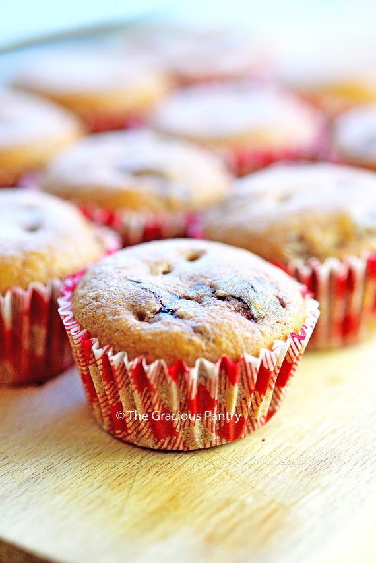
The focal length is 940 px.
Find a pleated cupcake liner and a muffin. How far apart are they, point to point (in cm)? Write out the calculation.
Pleated cupcake liner: pixel (183, 389), depth ~ 25.6 cm
Muffin: pixel (186, 342), depth ~ 25.5 cm
Offset in the image plane ~ 1.3 cm
Depth offset = 25.6 - 25.5 = 0.1 cm
Distance = sqrt(offset in the image plane**2 + depth offset**2) = sqrt(1.3**2 + 0.1**2) = 1.3 cm
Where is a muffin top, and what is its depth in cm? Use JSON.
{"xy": [187, 302], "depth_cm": 26.8}
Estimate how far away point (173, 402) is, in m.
0.259
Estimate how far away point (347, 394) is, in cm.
29.7
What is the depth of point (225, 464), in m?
0.266
